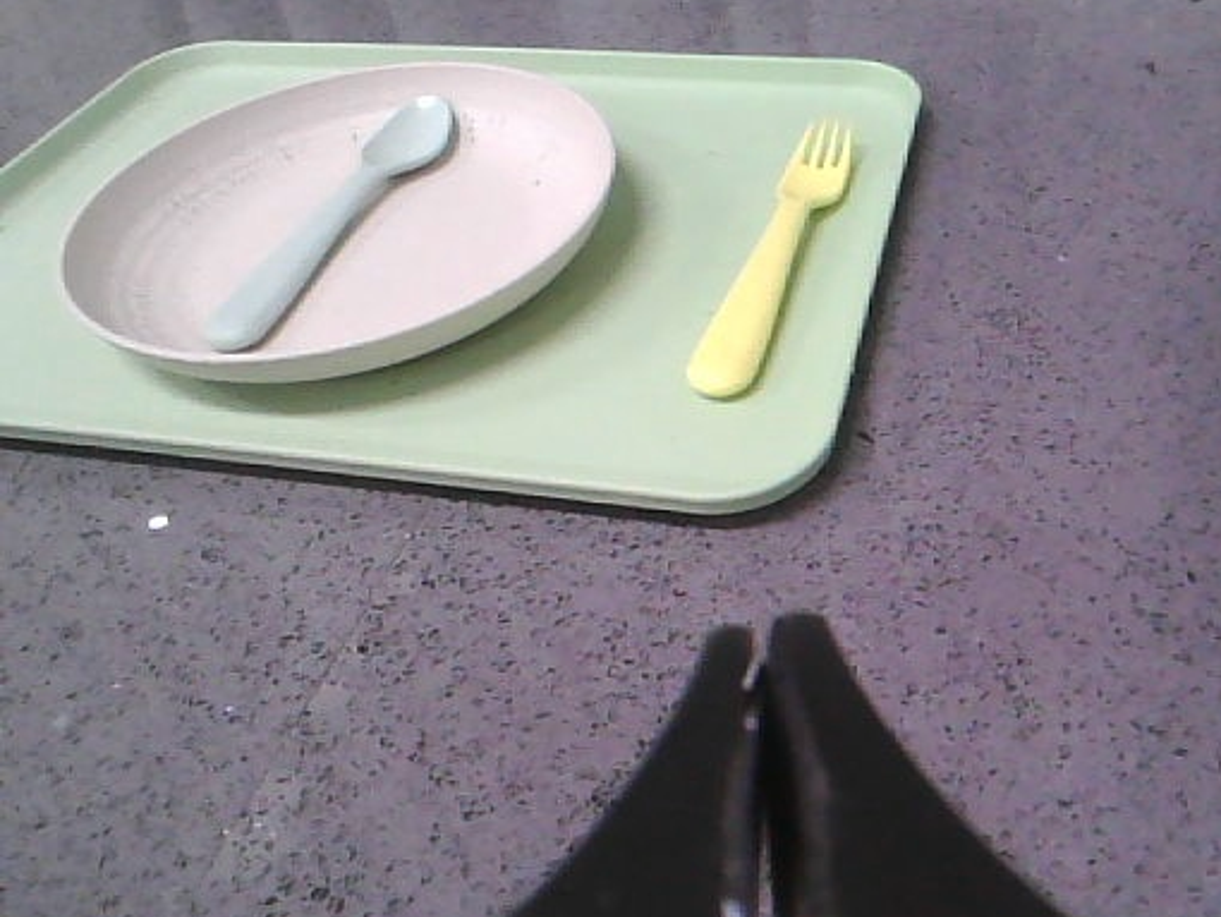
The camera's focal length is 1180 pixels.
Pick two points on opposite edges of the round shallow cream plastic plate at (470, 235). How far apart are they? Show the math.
Real size ≈ 19.3 cm
Opposite edges: (69, 299), (614, 151)
Size in the image = √((614 - 69)² + (299 - 151)²) = 565 px
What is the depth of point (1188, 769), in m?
0.267
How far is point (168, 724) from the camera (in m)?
0.301
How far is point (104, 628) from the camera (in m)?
0.327
